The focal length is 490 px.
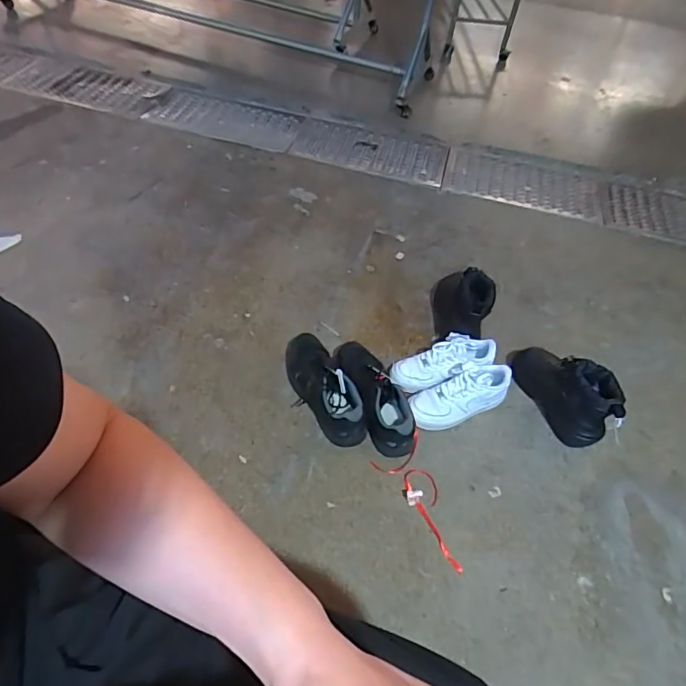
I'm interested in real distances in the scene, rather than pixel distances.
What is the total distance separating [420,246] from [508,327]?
0.430 m

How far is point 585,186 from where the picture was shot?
6.310 feet

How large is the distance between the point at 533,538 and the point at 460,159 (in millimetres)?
1503

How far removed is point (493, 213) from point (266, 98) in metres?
1.117

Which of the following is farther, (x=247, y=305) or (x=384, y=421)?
(x=247, y=305)

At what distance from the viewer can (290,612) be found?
26.9 cm

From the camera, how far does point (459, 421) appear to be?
44.33 inches

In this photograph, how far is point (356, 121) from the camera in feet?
7.125

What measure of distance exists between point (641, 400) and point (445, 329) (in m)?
0.534

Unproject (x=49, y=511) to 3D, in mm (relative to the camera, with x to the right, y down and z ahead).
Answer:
(-187, 107, 309)

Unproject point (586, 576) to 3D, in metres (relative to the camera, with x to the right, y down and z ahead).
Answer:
(0.478, 0.458, 0.952)

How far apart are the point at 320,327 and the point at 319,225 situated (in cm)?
46.2

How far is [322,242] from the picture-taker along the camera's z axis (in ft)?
5.041

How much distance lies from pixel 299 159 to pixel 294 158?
0.022 metres

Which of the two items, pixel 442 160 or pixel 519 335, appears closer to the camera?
pixel 519 335

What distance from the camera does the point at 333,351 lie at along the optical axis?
1.216 metres

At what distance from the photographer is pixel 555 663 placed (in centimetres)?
85.2

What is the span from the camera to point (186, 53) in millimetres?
2358

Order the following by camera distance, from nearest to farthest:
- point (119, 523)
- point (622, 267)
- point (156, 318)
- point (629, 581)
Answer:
point (119, 523), point (629, 581), point (156, 318), point (622, 267)

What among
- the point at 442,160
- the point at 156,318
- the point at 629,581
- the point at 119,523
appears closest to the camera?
the point at 119,523

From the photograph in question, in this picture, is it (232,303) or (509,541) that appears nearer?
(509,541)

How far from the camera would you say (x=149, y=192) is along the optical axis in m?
1.604

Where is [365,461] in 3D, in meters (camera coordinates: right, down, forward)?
(0.048, 0.260, 1.065)
